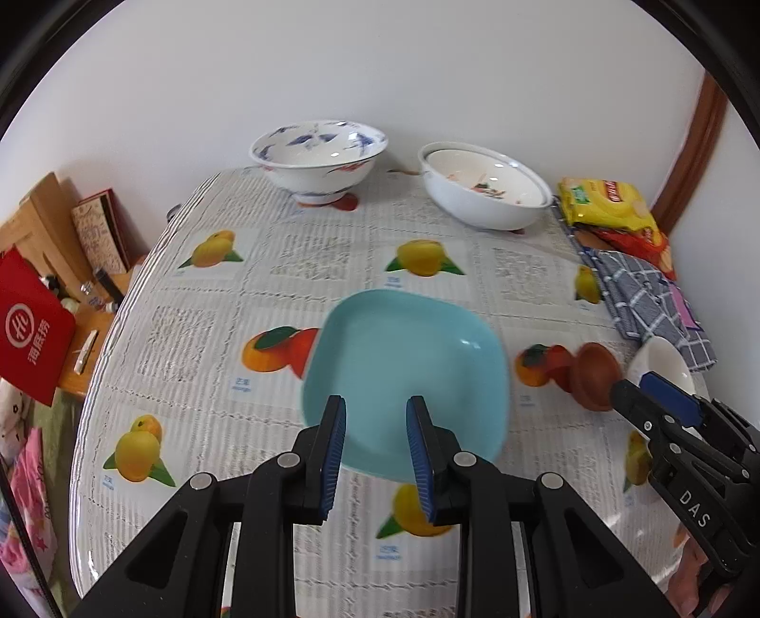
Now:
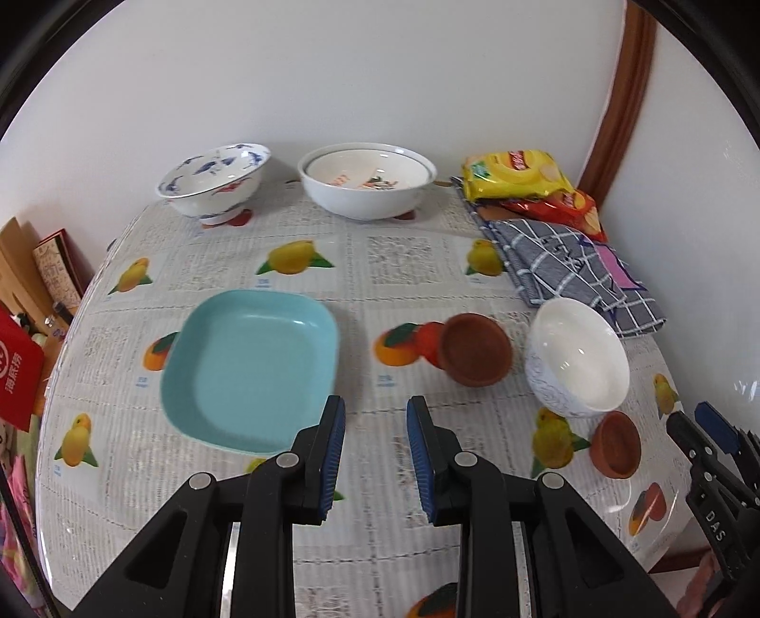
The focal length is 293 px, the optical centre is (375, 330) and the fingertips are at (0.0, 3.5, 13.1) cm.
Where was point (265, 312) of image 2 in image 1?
[417, 319]
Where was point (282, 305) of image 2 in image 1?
[436, 313]
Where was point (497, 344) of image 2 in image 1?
[615, 374]
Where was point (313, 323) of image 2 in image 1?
[473, 338]
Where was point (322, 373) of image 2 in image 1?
[490, 393]
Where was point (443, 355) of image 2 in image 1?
[578, 380]
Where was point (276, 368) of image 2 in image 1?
[433, 383]
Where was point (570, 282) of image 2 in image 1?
[662, 322]
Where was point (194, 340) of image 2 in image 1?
[332, 344]
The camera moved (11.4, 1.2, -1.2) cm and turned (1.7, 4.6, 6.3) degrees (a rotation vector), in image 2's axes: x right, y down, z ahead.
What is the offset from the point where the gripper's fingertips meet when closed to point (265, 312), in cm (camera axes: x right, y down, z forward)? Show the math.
Match in image 1: (417, 319)
Lens distortion: small
With the camera's turn undone = (417, 319) rotated by (-1.7, -4.6, -6.3) degrees = (392, 325)
Parallax in x = 392 - 265 = 127 px
Pixels from centre = 392 - 375 = 17 px
Depth = (focal length * move right - pixels from centre * move ahead) / parallax = (293 * 11.4 - 17 * (-1.2)) / 127 = (3340.2 - (-20.4)) / 127 = 3360.6 / 127 = 26.5 cm
Right of the camera ≈ -10.5 cm
Down from the camera ≈ -1.7 cm
From the fingertips = (right, down, depth) - fingertips = (-10.5, -1.7, 26.5) - (0.0, 3.5, 13.1) = (-10.5, -5.2, 13.4) cm
Between the fingers? no
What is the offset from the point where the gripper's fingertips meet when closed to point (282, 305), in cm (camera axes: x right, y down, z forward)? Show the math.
Match in image 1: (436, 313)
Lens distortion: small
With the camera's turn undone = (436, 313) rotated by (-1.7, -4.6, -6.3) degrees = (410, 317)
Parallax in x = 410 - 282 = 128 px
Pixels from centre = 410 - 375 = 35 px
Depth = (focal length * move right - pixels from centre * move ahead) / parallax = (293 * 11.4 - 35 * (-1.2)) / 128 = (3340.2 - (-42)) / 128 = 3382.2 / 128 = 26.4 cm
Right of the camera ≈ -8.7 cm
Down from the camera ≈ -2.4 cm
From the fingertips = (right, down, depth) - fingertips = (-8.7, -2.4, 26.4) - (0.0, 3.5, 13.1) = (-8.7, -5.9, 13.3) cm
Between the fingers? no
